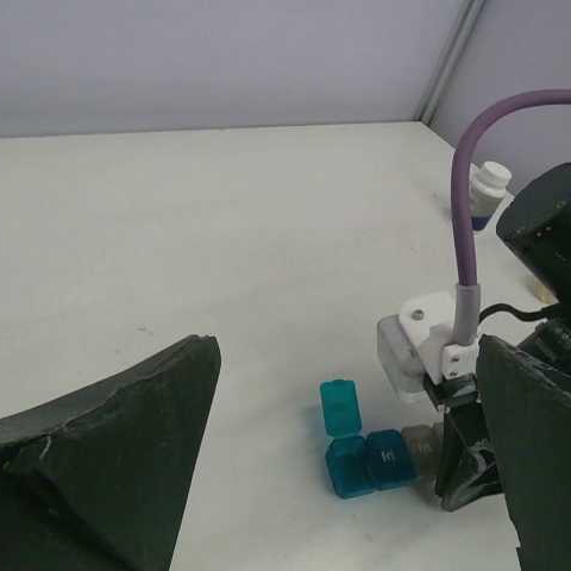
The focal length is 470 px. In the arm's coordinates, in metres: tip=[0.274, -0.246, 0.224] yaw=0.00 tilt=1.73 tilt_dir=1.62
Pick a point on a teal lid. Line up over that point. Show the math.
Teal lid: at (337, 393)
Where the gripper would land: (241, 564)
Error right in the image ≈ 0.045 m
Error up in the image ≈ 0.107 m
Image right, in the arm's axes = (cos(yaw), sin(yaw)) = (cos(0.00), sin(0.00)) = (1.000, 0.000)
Image up, in the arm's axes = (-sin(yaw), cos(yaw)) = (0.000, 1.000)
Move = error right × image right + error up × image up = 0.045 × (1.000, 0.000) + 0.107 × (0.000, 1.000) = (0.045, 0.107) m
Goal = tip + move = (0.274, -0.246) + (0.045, 0.107) = (0.319, -0.139) m
Distance to move = √(0.045² + 0.107²) = 0.116 m
Lined up already (within 0.02 m)? 0.116 ≥ 0.02, so no
